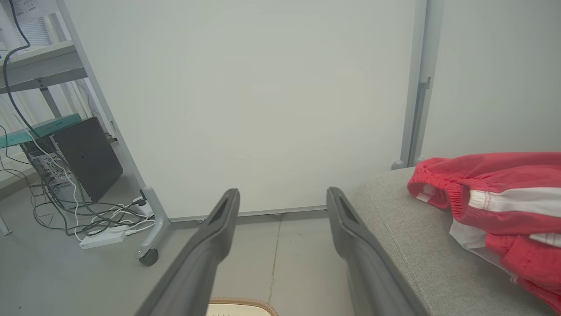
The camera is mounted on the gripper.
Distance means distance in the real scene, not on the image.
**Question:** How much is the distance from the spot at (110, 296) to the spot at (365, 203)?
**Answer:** 86.7 cm

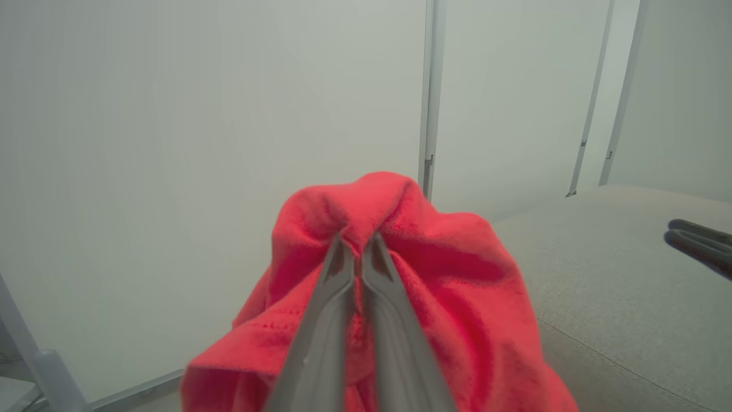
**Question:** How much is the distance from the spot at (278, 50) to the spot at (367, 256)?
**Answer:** 64.8 cm

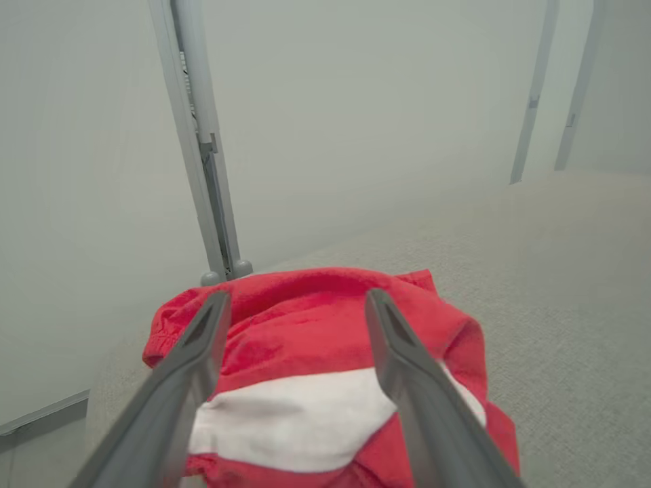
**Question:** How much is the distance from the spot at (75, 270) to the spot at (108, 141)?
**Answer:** 22.3 cm

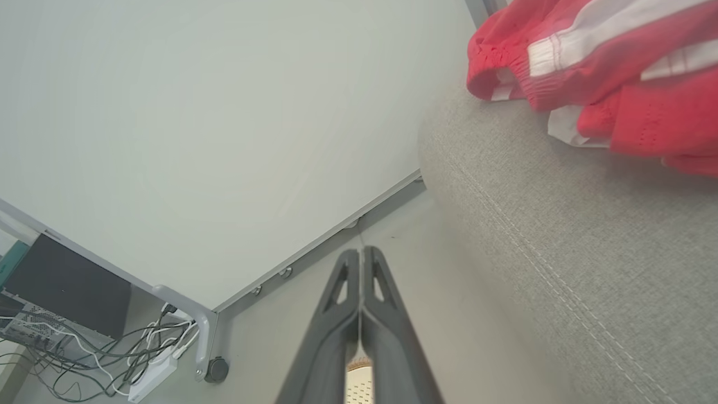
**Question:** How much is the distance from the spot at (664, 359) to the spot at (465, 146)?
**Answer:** 23.4 cm

